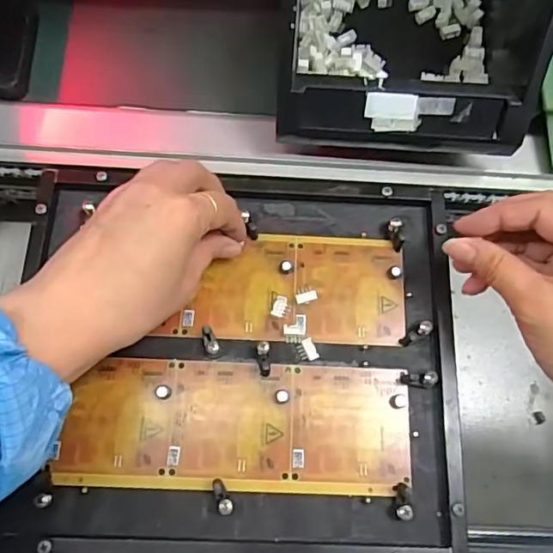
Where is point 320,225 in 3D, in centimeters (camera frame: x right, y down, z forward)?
(3.0, -3.5, 35.7)

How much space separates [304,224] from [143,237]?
133 mm

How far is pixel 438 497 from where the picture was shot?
0.31 m

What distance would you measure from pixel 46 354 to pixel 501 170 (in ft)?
1.01

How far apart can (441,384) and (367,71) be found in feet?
0.71

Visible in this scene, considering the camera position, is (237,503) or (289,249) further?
(289,249)

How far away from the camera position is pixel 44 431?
0.762 feet

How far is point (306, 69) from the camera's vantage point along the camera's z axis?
0.37m

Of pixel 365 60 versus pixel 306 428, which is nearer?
pixel 306 428

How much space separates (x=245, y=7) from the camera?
398 millimetres

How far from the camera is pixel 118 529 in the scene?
0.29 metres

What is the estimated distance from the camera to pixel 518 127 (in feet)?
1.06

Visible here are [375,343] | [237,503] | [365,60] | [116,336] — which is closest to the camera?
[116,336]

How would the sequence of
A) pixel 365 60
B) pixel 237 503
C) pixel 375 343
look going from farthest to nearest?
pixel 365 60 > pixel 375 343 > pixel 237 503

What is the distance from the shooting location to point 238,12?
1.310ft

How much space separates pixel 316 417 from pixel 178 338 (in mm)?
98

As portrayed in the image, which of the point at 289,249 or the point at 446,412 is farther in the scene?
the point at 289,249

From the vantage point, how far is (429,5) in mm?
385

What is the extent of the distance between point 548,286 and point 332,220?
142 millimetres

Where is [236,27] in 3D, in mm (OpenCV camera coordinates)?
(-30, -188, 400)

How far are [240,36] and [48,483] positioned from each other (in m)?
0.33

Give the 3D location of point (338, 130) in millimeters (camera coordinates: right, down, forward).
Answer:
(39, -92, 333)

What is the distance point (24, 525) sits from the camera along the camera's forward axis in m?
0.29
